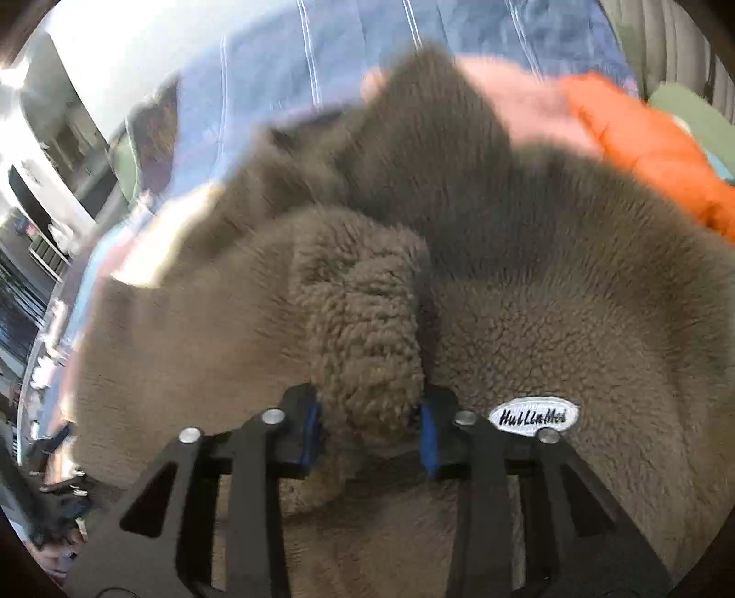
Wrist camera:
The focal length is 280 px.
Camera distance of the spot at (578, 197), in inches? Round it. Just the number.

5

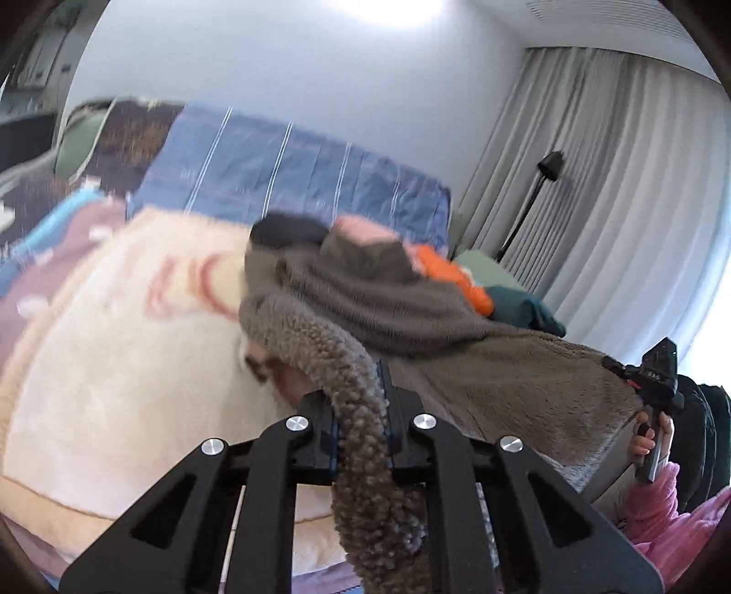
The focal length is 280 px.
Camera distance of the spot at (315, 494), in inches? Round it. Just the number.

8

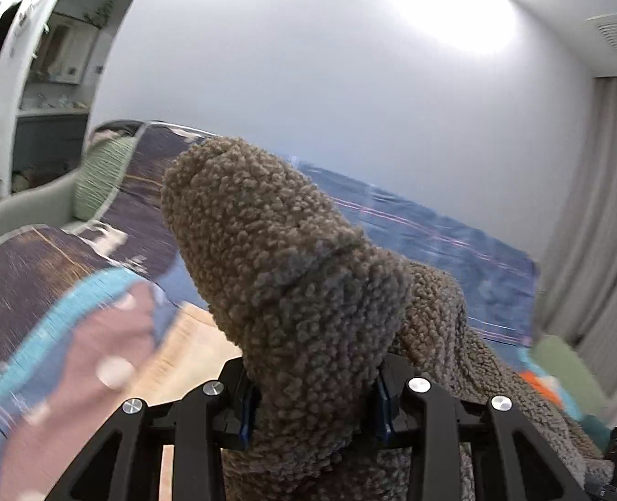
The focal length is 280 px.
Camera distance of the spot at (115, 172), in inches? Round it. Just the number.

36

